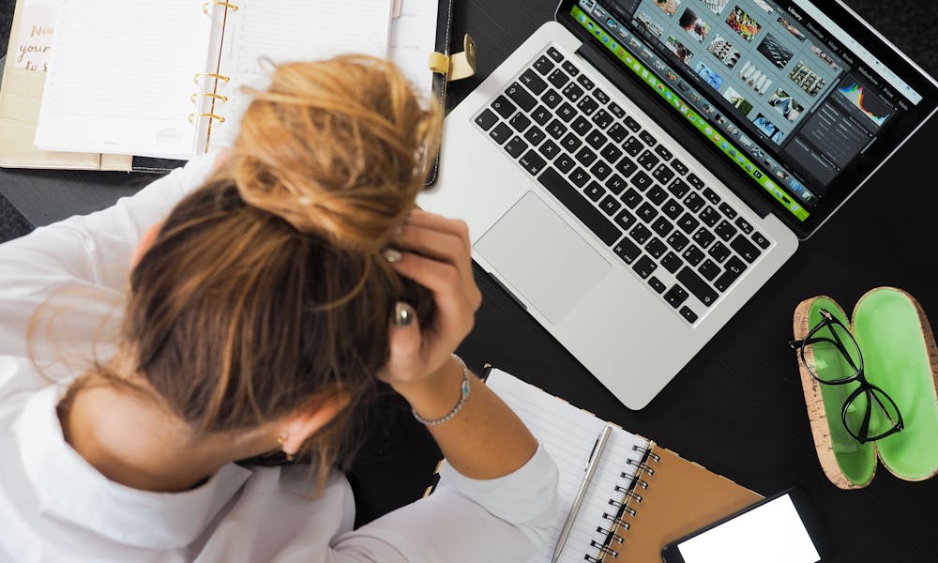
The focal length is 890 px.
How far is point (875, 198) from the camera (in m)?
0.85
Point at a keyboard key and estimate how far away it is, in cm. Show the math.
Position in the image: (580, 206)
Edges: (543, 173), (615, 240)
Size in the image = √((615 - 543)² + (240 - 173)²) = 98 px
Actual size ≈ 9.2 cm
Depth = focal length × actual size / size in the image = 890 × 9.2 / 98 = 83.6 cm
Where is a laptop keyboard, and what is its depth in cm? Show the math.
Position in the image: (624, 185)
Edges: (511, 83), (731, 283)
Size in the image = √((731 - 511)² + (283 - 83)²) = 297 px
Actual size ≈ 27.7 cm
Depth = focal length × actual size / size in the image = 890 × 27.7 / 297 = 83.0 cm
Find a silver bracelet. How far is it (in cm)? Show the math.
Position in the image: (458, 405)
Edges: (431, 425), (468, 368)
Size in the image = √((468 - 431)² + (425 - 368)²) = 68 px
Actual size ≈ 5.3 cm
Depth = focal length × actual size / size in the image = 890 × 5.3 / 68 = 69.4 cm
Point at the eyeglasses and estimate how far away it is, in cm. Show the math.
Position in the image: (846, 370)
Edges: (814, 327), (885, 435)
Size in the image = √((885 - 814)² + (435 - 327)²) = 129 px
Actual size ≈ 11.7 cm
Depth = focal length × actual size / size in the image = 890 × 11.7 / 129 = 80.7 cm
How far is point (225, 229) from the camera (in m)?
0.48
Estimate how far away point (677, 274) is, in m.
0.81
